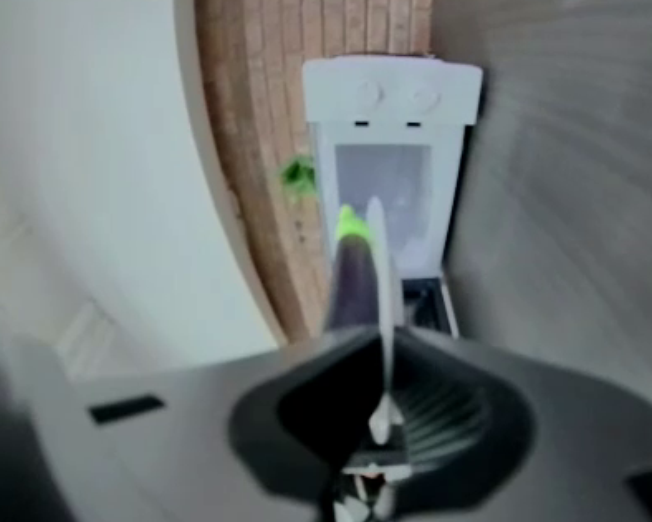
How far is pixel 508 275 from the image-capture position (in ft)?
0.81

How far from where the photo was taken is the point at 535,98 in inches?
5.84

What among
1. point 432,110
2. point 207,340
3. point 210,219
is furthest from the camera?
point 207,340

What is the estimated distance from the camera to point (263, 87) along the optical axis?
0.63 metres

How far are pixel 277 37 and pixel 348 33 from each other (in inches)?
7.91

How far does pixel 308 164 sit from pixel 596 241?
16.47 inches

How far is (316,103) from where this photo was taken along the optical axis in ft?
0.95

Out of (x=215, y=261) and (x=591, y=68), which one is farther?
(x=215, y=261)

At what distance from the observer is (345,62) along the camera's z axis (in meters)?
0.25

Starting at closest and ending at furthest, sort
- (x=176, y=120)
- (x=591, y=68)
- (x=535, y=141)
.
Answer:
(x=591, y=68)
(x=535, y=141)
(x=176, y=120)

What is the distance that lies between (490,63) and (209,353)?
195.5cm

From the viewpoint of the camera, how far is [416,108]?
0.883 ft

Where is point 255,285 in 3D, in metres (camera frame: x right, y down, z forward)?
(-0.309, 0.112, 1.130)

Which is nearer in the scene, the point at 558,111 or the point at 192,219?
the point at 558,111

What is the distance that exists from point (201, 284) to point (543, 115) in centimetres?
124.3

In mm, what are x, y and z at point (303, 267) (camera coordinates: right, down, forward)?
(-99, 30, 1124)

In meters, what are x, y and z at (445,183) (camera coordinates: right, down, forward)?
(0.203, -0.130, 0.375)

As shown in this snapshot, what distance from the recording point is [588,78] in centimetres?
8.2

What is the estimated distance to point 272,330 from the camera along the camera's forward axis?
1.32 meters

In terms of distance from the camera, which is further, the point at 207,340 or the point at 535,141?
the point at 207,340

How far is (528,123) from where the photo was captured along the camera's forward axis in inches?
6.64

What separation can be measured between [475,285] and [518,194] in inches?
7.10

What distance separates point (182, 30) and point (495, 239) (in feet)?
2.81
